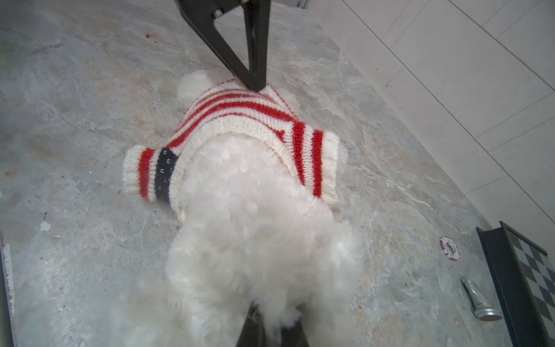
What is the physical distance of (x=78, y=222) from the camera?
6.80 inches

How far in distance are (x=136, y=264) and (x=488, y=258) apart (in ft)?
1.890

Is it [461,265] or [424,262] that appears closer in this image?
[424,262]

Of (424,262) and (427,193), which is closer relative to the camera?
(424,262)

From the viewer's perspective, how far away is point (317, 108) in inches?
15.54

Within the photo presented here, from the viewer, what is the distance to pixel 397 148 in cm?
44.1

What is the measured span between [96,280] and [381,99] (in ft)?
2.158

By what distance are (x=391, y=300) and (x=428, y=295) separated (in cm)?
7.6

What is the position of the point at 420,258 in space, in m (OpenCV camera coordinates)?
(0.243, 0.106, 0.309)

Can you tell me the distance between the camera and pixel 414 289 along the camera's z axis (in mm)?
277

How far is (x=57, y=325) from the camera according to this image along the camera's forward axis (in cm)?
14.1

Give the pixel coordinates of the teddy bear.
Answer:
(255,225)

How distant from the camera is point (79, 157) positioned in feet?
0.643

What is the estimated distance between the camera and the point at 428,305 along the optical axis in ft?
0.895

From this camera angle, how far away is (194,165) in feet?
0.390

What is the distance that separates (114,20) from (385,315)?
0.547 metres

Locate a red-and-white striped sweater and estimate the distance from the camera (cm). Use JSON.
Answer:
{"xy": [240, 114], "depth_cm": 13.6}

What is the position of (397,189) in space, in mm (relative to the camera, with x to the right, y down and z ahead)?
(248, 5, 370)
